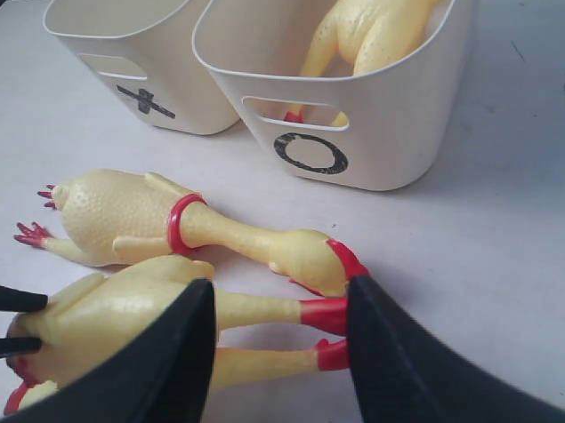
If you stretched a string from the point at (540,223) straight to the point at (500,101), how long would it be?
Looks like 0.119 metres.
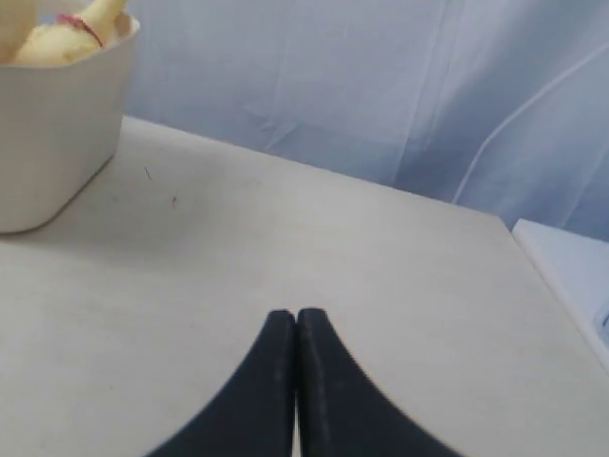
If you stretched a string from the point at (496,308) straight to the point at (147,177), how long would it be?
Looks like 0.389 metres.
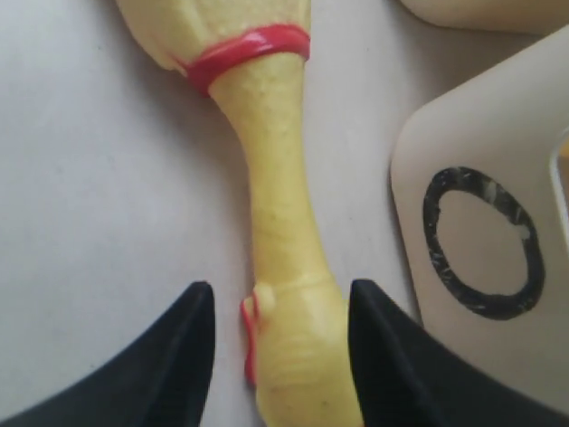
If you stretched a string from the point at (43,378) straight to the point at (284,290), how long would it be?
Looks like 0.089 metres.
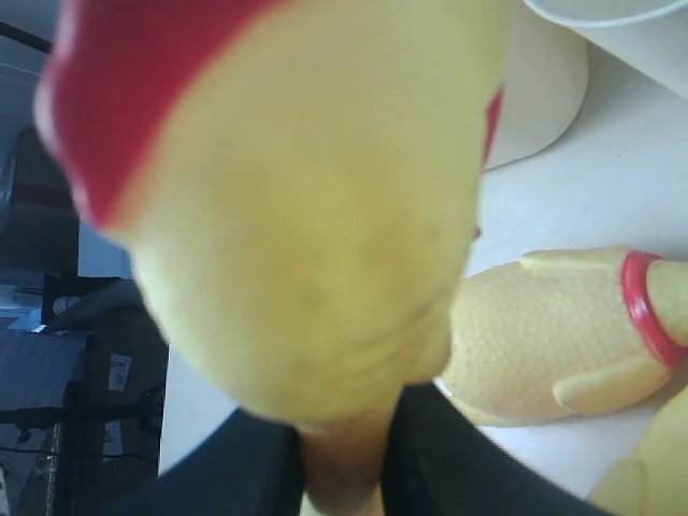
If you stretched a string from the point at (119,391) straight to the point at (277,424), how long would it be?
Looks like 1.868 metres.
